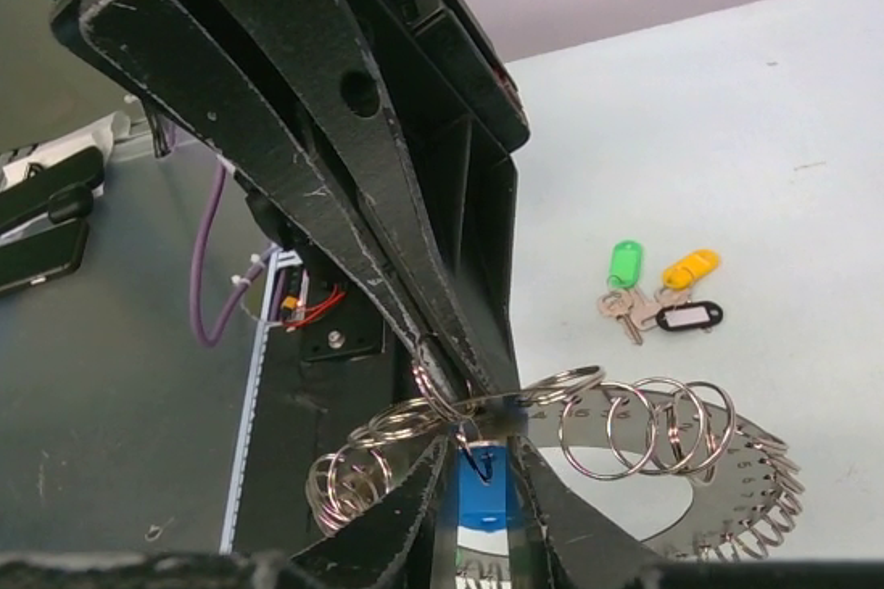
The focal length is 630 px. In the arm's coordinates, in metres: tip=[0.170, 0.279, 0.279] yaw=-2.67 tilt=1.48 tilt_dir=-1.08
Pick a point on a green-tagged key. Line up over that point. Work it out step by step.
Green-tagged key: at (628, 255)
Where the gripper would land: (482, 446)
Error right in the picture ~ 0.064 m
Error up in the picture ~ 0.288 m
Picture right, in the arm's axes = (cos(yaw), sin(yaw)) = (cos(-2.67), sin(-2.67)) = (-0.891, -0.454)
Picture up, in the arm's axes = (-sin(yaw), cos(yaw)) = (0.454, -0.891)
Move = error right * picture right + error up * picture up = 0.064 * (-0.891, -0.454) + 0.288 * (0.454, -0.891) = (0.074, -0.286) m
Target = tip + move = (0.170, 0.279) + (0.074, -0.286) = (0.244, -0.007) m
Distance to move = sqrt(0.074**2 + (-0.286)**2) = 0.295 m
Lined up before the move (within 0.02 m)? 0.295 >= 0.02, so no
